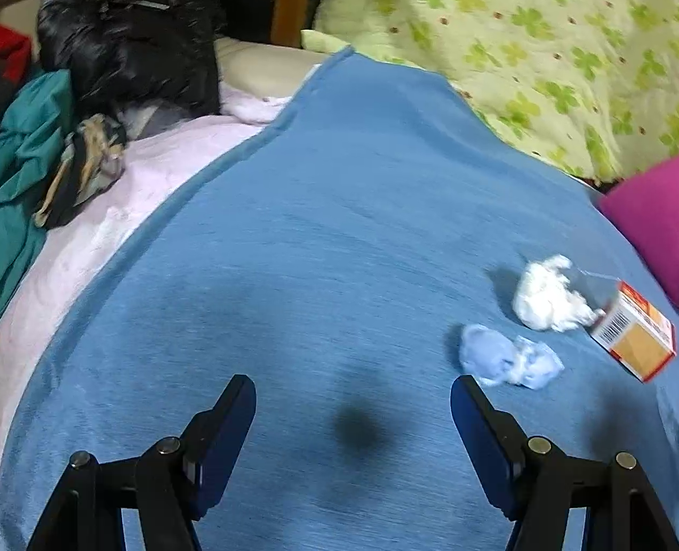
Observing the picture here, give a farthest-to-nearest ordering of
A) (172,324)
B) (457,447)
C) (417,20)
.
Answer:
(417,20)
(172,324)
(457,447)

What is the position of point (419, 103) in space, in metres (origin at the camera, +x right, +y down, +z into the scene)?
(0.124, -0.276, 0.460)

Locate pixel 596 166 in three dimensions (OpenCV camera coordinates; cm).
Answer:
(67.8, -30.6, 64.2)

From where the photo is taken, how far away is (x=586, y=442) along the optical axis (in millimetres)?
159

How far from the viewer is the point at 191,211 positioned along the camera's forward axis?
0.262 meters

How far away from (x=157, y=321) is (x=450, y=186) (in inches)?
13.03

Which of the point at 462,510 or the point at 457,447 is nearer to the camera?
the point at 462,510

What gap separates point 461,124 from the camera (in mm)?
478

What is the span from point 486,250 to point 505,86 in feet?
1.993

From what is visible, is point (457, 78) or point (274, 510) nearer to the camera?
point (274, 510)

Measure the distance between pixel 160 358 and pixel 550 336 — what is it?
11.17 inches

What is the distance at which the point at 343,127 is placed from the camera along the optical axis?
43.0 cm

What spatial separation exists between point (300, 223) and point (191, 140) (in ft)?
0.778

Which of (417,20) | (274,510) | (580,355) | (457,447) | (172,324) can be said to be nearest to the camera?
(274,510)

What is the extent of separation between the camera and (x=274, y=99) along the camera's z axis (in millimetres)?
483

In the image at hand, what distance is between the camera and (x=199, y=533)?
109 mm

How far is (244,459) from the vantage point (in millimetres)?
139

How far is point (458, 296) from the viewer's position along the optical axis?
23.9 centimetres

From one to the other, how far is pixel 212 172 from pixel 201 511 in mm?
307

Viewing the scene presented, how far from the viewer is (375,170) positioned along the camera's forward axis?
35.7 centimetres

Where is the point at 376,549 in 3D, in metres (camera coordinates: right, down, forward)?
(0.016, 0.129, 0.115)

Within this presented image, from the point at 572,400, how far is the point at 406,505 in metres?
0.149

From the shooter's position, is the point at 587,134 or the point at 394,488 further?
the point at 587,134
